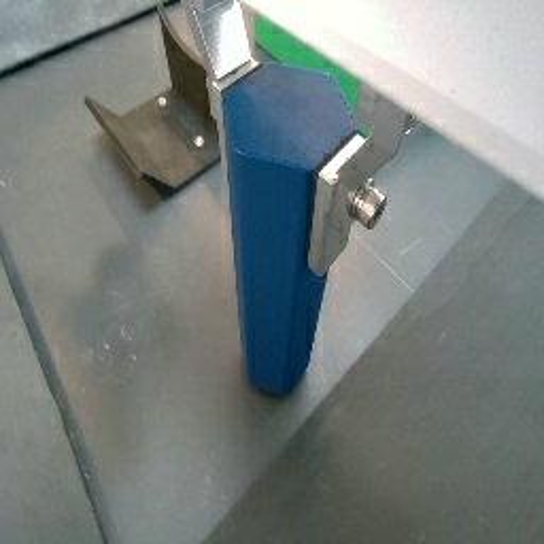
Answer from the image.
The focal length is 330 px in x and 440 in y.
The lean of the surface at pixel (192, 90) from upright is 1°.
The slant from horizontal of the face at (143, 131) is 2°.
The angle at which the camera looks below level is 53°.
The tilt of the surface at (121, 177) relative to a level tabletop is 0°.
